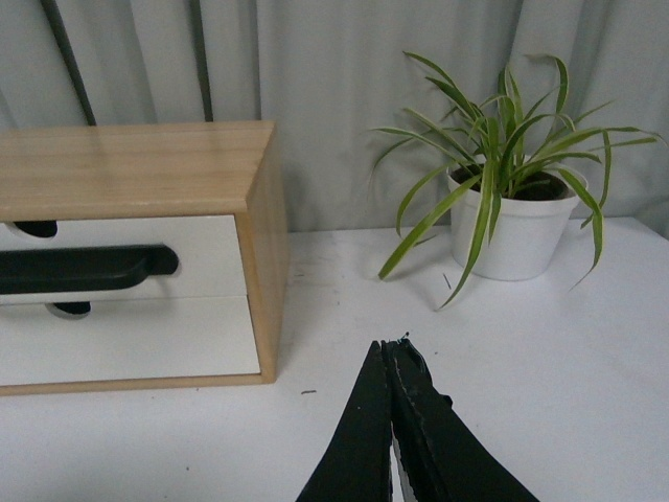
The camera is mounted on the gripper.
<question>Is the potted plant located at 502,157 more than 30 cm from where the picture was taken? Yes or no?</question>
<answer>yes</answer>
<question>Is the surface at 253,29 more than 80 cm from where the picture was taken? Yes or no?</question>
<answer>no</answer>
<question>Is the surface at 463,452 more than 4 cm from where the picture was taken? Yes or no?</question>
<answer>yes</answer>
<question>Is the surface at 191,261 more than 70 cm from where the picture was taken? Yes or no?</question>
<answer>no</answer>
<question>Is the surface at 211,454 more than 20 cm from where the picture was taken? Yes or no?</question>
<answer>yes</answer>
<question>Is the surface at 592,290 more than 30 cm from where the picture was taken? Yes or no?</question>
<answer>yes</answer>
